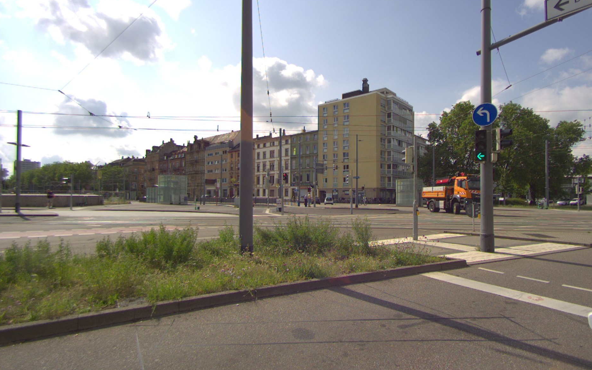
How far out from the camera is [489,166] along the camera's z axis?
202ft

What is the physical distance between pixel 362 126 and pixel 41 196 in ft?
182

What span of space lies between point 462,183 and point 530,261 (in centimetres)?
2307

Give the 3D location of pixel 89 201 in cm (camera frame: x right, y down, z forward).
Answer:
(-2648, 208, 4053)

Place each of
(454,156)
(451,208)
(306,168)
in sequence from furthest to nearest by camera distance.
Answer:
(306,168)
(454,156)
(451,208)

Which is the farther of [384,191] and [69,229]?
[384,191]

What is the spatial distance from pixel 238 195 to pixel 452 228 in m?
10.2

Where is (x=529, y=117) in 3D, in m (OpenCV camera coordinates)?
(46.18, -12.91, 61.62)

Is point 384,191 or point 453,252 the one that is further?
point 384,191

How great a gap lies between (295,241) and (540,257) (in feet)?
19.1

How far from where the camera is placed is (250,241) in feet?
24.5

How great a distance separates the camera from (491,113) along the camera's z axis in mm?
8254

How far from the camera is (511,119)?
199 ft

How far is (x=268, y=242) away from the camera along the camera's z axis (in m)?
7.71

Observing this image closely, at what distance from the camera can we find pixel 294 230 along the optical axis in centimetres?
757

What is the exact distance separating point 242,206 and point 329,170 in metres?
67.8

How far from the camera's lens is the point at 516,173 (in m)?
59.2

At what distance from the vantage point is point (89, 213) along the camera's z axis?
2124cm

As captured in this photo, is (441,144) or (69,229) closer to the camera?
(69,229)

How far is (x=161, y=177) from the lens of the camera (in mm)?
47379

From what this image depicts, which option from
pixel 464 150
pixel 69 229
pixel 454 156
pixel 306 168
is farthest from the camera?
pixel 306 168

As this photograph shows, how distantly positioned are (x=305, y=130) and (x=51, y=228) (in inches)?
2732

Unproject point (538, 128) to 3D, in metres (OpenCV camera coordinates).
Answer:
(47.73, -10.68, 61.37)
